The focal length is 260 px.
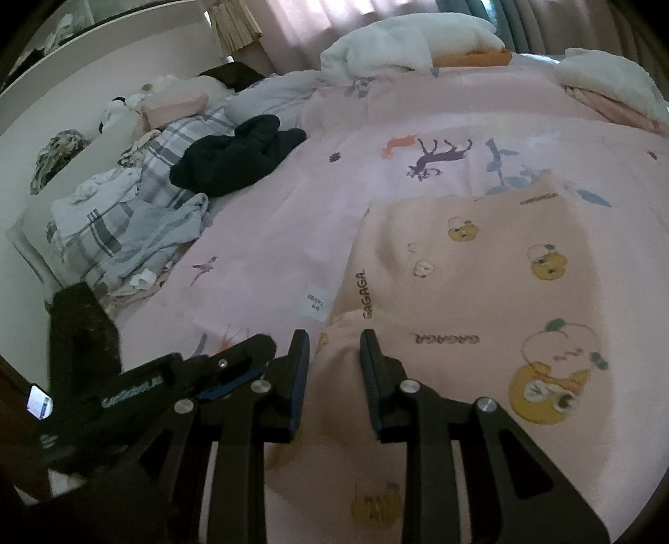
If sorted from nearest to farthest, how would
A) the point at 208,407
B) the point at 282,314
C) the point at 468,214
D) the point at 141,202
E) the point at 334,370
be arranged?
the point at 208,407
the point at 334,370
the point at 468,214
the point at 282,314
the point at 141,202

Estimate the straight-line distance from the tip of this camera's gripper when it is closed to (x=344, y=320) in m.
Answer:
0.01

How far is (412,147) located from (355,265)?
266 mm

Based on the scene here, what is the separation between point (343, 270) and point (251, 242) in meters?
0.16

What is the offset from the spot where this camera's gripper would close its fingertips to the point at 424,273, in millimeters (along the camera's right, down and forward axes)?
(51, -37, 15)

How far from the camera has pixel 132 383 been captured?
0.239ft

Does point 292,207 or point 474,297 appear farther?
point 292,207

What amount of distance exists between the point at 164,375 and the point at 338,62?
2.486 feet

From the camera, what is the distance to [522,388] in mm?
77

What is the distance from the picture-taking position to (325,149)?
47.4 centimetres

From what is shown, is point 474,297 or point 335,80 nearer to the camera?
point 474,297

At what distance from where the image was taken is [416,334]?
121 millimetres

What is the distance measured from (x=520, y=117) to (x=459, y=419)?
0.48 m

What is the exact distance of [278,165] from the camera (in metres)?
0.53

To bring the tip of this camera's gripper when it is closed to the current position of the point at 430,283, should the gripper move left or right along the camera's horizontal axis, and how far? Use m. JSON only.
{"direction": "right", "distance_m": 0.053}

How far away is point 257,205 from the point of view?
40.5 cm

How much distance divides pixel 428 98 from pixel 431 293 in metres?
0.51

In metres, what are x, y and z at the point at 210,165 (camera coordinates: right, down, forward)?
(-0.289, -0.255, 0.512)

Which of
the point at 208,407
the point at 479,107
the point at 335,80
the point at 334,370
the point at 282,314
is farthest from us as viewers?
the point at 335,80

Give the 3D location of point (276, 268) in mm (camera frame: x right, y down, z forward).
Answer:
(-58, -6, 252)

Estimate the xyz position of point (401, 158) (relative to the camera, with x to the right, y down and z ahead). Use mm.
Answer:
(92, -161, 324)

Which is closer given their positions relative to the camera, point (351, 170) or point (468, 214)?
point (468, 214)

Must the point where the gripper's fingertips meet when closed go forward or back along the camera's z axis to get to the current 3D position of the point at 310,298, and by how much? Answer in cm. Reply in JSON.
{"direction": "forward", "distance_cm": 7.6}

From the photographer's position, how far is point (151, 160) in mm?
550

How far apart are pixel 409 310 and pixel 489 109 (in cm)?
47.6

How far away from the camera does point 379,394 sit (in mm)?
75

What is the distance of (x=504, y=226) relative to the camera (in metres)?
0.14
